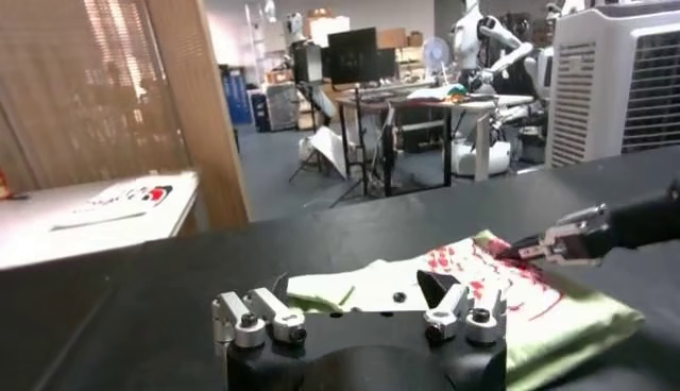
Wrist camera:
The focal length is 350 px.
By my estimate, the shirt near (563, 319) is 29.1 centimetres from the camera.
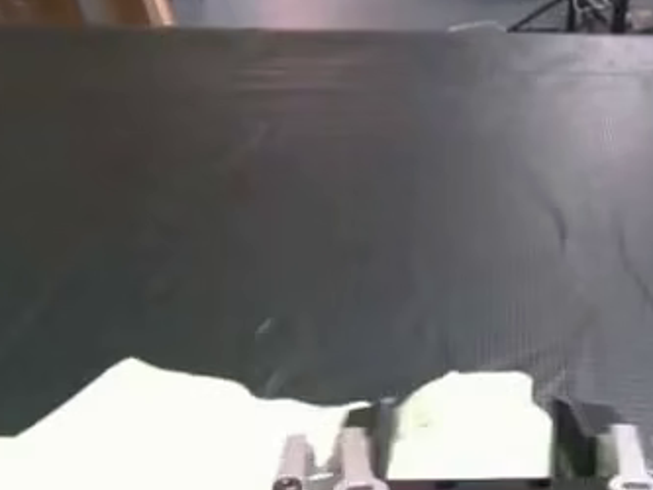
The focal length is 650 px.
By my estimate, the T-shirt near (108, 461) is 25.5 centimetres from the camera.
